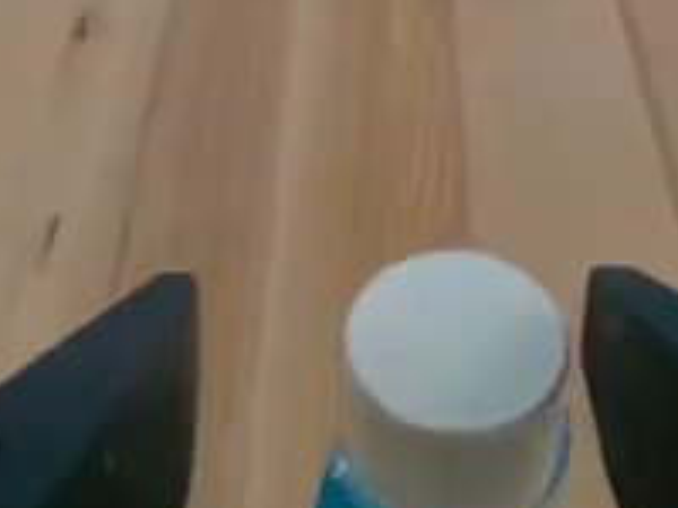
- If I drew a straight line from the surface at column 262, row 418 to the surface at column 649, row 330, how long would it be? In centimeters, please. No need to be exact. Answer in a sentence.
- The distance of the surface at column 262, row 418 from the surface at column 649, row 330 is about 13 cm.
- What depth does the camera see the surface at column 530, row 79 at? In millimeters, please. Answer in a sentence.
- The distance from the camera to the surface at column 530, row 79 is 272 mm.
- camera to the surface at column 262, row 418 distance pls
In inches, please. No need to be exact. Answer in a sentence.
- The distance between the lens and the surface at column 262, row 418 is 8 in.
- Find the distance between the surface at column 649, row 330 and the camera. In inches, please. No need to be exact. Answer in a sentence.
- The range from the camera to the surface at column 649, row 330 is 4 in.
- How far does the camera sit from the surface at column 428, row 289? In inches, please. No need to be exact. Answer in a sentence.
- Measured from the camera, the surface at column 428, row 289 is 5 in away.
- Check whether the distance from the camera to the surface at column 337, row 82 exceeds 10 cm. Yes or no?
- yes
